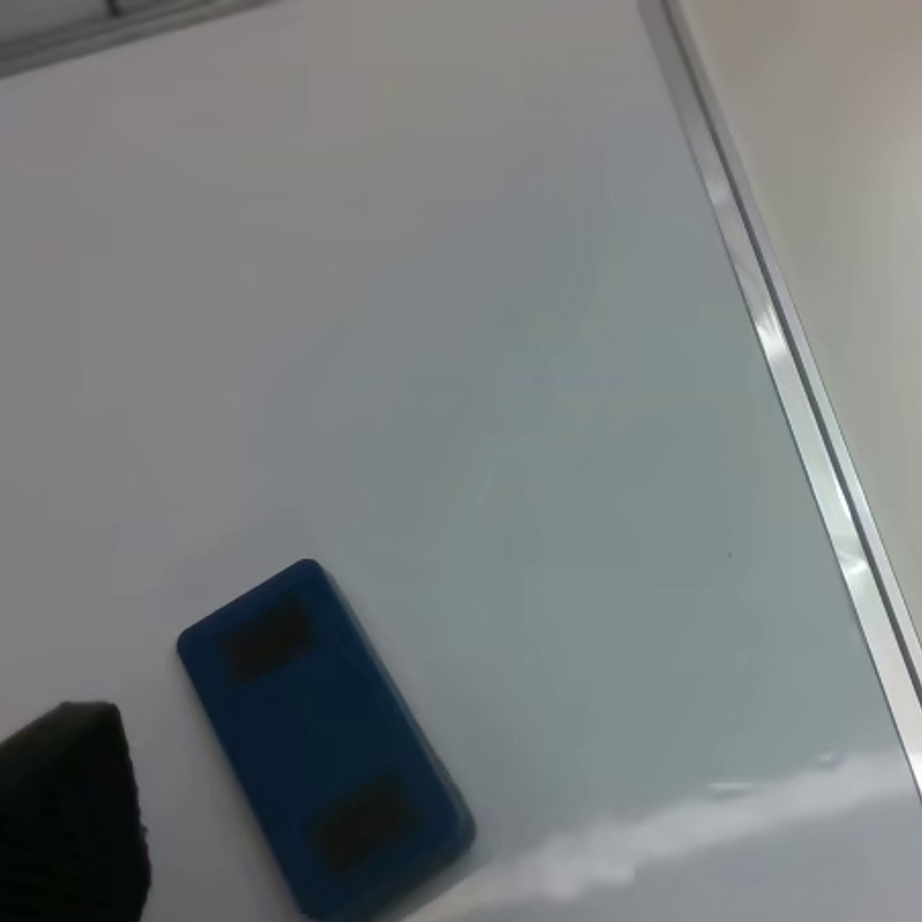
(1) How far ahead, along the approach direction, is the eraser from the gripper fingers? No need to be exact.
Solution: 237 millimetres.
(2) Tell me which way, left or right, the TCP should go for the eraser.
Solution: Left.
